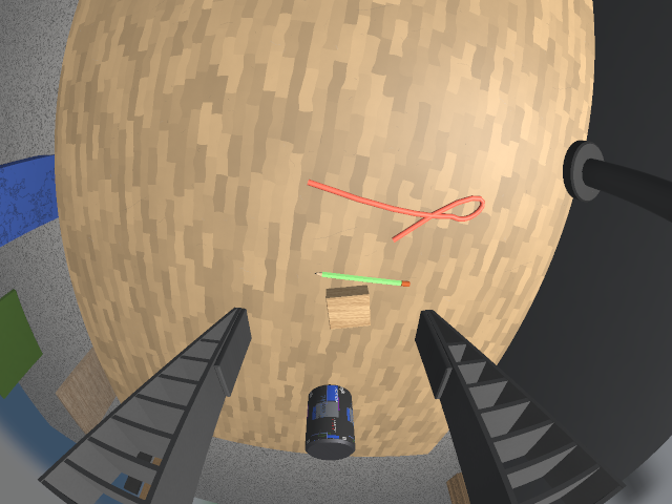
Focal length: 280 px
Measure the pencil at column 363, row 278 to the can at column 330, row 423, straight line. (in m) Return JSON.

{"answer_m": 0.216}

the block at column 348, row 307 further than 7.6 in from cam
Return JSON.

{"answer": true}

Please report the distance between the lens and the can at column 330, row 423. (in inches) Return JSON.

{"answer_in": 13.4}

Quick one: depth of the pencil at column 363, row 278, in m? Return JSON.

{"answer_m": 0.332}

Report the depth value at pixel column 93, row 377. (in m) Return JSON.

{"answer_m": 1.166}

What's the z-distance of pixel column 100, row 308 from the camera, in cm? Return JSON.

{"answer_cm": 35.9}

